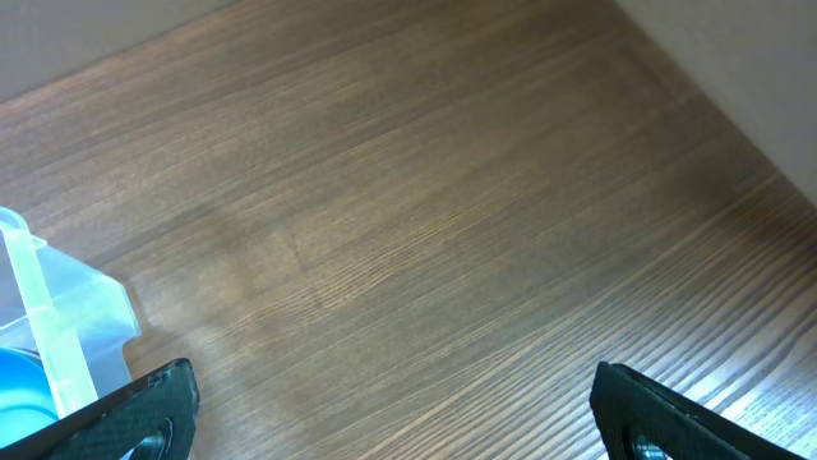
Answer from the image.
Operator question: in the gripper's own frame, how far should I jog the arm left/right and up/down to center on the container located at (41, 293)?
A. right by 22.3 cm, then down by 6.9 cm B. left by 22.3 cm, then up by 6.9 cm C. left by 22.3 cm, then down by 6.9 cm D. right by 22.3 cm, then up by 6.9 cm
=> C. left by 22.3 cm, then down by 6.9 cm
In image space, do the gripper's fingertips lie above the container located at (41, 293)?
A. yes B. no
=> B. no
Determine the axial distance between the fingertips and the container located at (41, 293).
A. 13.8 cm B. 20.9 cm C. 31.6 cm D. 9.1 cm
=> A. 13.8 cm
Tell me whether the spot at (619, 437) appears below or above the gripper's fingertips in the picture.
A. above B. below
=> B. below
